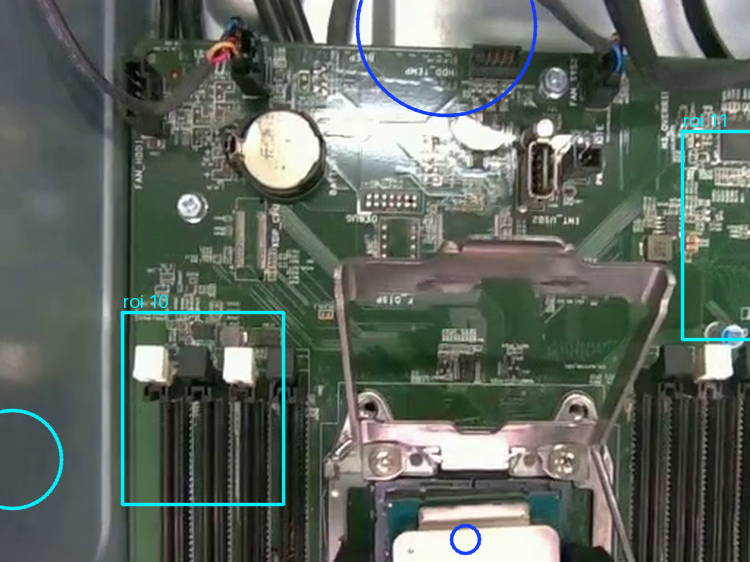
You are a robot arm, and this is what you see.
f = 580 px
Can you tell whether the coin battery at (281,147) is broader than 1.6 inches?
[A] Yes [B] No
B
